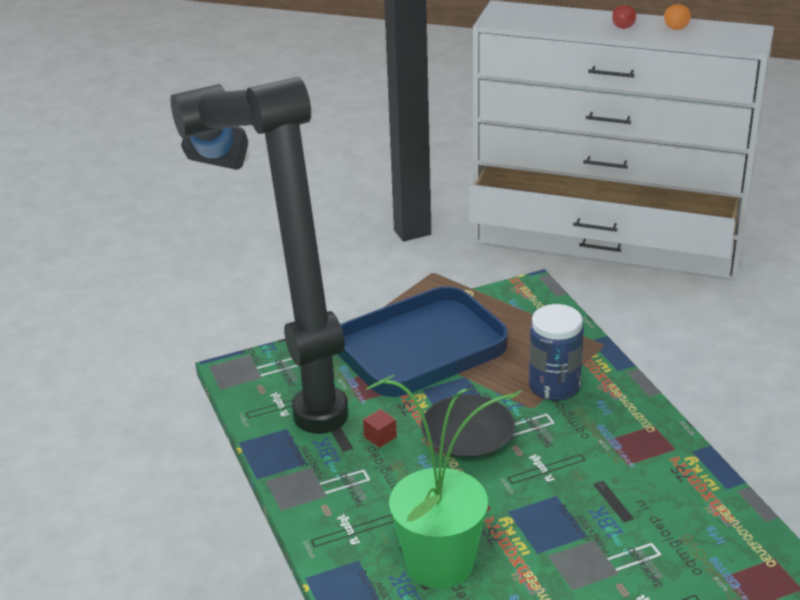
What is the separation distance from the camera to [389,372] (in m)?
2.16

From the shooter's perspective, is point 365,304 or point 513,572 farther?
point 365,304

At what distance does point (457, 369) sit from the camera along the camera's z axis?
7.050 feet

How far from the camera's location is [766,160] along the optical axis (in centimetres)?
428.7

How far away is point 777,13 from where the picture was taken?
4.83 m

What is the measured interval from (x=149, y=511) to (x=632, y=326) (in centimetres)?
137.9

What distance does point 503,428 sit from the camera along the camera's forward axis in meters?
2.02

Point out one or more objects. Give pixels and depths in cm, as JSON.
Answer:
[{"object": "jar", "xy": [556, 352], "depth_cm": 202.8}, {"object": "cube", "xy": [379, 428], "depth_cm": 199.4}]

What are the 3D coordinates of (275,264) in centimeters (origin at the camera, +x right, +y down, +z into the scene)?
(-36.6, -10.4, 387.4)

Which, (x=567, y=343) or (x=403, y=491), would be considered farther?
(x=567, y=343)

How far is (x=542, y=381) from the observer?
2.07 m

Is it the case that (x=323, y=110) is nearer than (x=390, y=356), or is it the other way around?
(x=390, y=356)

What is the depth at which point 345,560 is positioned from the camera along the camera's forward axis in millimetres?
1822

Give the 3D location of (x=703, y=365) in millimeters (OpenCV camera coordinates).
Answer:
(785, 169, 3414)

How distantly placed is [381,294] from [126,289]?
2.416 feet

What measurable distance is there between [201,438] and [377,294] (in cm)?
73.8

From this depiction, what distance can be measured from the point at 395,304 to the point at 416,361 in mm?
136

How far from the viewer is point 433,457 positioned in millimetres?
1696
